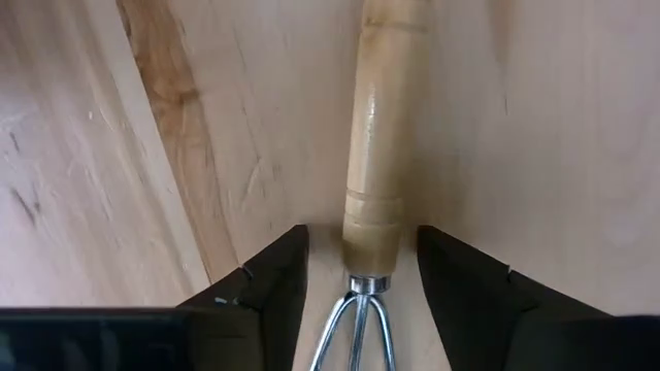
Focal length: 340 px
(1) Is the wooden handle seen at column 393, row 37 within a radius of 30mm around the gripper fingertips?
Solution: no
